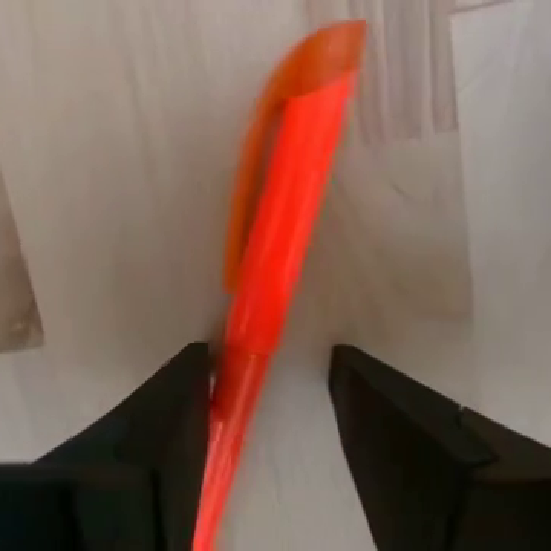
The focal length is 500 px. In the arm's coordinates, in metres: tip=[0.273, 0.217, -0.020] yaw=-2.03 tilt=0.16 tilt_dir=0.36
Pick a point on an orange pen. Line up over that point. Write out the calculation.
Orange pen: at (277, 230)
Where the gripper would land: (269, 365)
Gap right in the image ≈ 0.001 m
Gap up in the image ≈ 0.031 m
Image right, in the arm's axes = (cos(yaw), sin(yaw)) = (cos(-2.03), sin(-2.03)) = (-0.443, -0.896)
Image up, in the arm's axes = (-sin(yaw), cos(yaw)) = (0.896, -0.443)
Move = gap right × image right + gap up × image up = 0.001 × (-0.443, -0.896) + 0.031 × (0.896, -0.443) = (0.027, -0.015) m
New position = tip + move = (0.273, 0.217) + (0.027, -0.015) = (0.300, 0.202) m
Distance to move = √(0.027² + (-0.015)²) = 0.031 m
Already lined up (within 0.02 m)? 0.031 ≥ 0.02, so no
